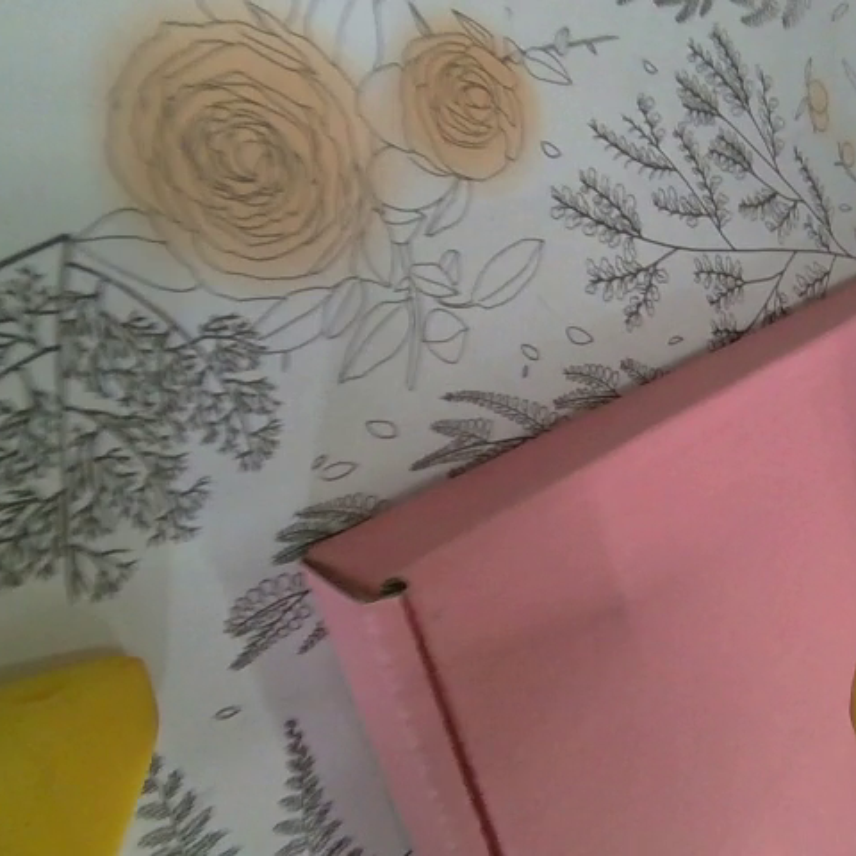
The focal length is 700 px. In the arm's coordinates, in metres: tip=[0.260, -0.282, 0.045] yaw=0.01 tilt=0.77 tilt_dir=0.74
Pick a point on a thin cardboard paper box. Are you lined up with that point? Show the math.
Thin cardboard paper box: pixel (609, 664)
Spot straight below the gripper: (489, 679)
Gap right in the image: about 0.023 m
Gap up in the image: about -0.002 m
Image right, in the arm's axes = (cos(yaw), sin(yaw)) = (cos(0.01), sin(0.01)) = (1.000, 0.010)
Image up, in the arm's axes = (-sin(yaw), cos(yaw)) = (-0.010, 1.000)
Move = gap right * image right + gap up * image up = 0.023 * (1.000, 0.010) + (-0.002) * (-0.010, 1.000) = (0.023, -0.002) m
New position = tip + move = (0.260, -0.282) + (0.023, -0.002) = (0.283, -0.284) m
Distance to move = sqrt(0.023^2 + (-0.002)^2) = 0.023 m
Lined up (within 0.02 m)? 0.023 >= 0.02, so no
